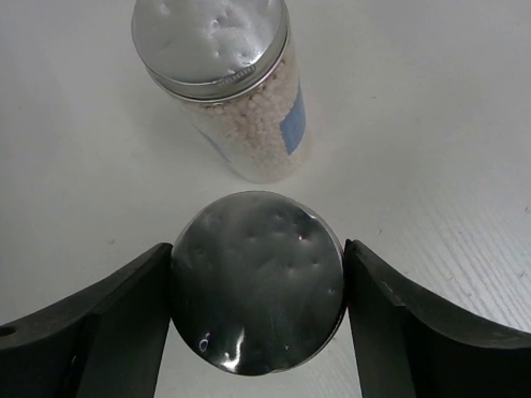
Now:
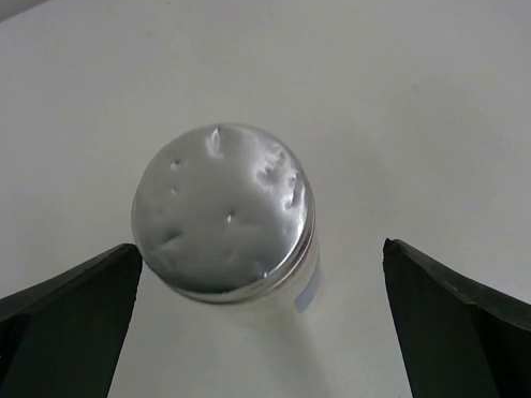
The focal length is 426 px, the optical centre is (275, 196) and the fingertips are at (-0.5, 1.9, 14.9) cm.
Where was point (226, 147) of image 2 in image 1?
out of view
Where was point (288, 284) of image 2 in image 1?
[270, 87]
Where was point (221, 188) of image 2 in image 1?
[205, 0]
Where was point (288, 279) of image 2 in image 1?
[269, 79]
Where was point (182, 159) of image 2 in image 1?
out of view
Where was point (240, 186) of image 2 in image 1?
out of view
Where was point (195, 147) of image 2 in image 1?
out of view
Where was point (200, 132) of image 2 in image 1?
out of view
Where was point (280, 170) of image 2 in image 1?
out of view
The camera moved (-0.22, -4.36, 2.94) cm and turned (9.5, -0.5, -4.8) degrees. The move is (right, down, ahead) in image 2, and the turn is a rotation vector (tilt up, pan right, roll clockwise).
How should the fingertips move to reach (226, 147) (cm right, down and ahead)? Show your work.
Same point in image 1: out of view, so can't triangulate
Estimated depth ≈ 13.6 cm
Right of the camera = (x − centre x) × depth / focal length = (226 − 275) × 13.6 / 426 = -1.6 cm
Down from the camera = (y − centre y) × depth / focal length = (147 − 196) × 13.6 / 426 = -1.6 cm
From the fingertips = (right, down, depth) − fingertips = (-1.6, -1.6, 13.6) − (-0.5, 1.9, 14.9) = (-1.1, -3.5, -1.3) cm
Between the fingers? no
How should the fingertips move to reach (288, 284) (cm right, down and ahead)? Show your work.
Same point in image 1: (270, 87)
Lens distortion: small
With the camera's turn undone = (270, 87) rotated by (-9.5, 0.5, 4.8) degrees = (280, 160)
Disparity in y = 160 − 284 = -124 px
Pixels from centre = 160 − 196 = -36 px
Depth = (focal length × move down − pixels from centre × move ahead) / disparity = (426 × (-4.36) − (-36) × 2.94) / (-124) = (-1857.36 − (-105.84)) / (-124) = -1751.52 / (-124) = 14.1 cm
Right of the camera = (x − centre x) × depth / focal length = (288 − 275) × 14.1 / 426 = 0.4 cm
Down from the camera = (y − centre y) × depth / focal length = (284 − 196) × 14.1 / 426 = 2.9 cm
From the fingertips = (right, down, depth) − fingertips = (0.4, 2.9, 14.1) − (-0.5, 1.9, 14.9) = (0.9, 1.0, -0.8) cm
Between the fingers? yes
